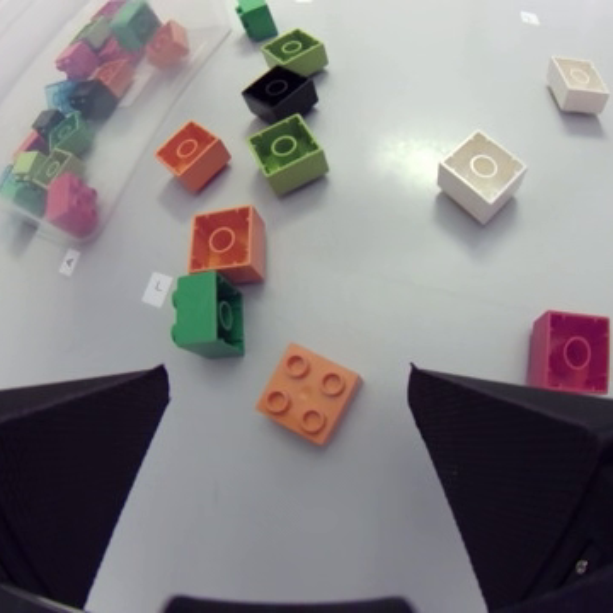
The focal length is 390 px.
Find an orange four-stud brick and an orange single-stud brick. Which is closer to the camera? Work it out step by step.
Orange four-stud brick: at (307, 395), depth ≈ 14.5 cm
Orange single-stud brick: at (230, 242), depth ≈ 18.7 cm
Compare the depths: 14.5 < 18.7
Closer to the camera: orange four-stud brick
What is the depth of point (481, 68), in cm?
20.2
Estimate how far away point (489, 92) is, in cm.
19.4
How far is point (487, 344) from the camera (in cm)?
14.9
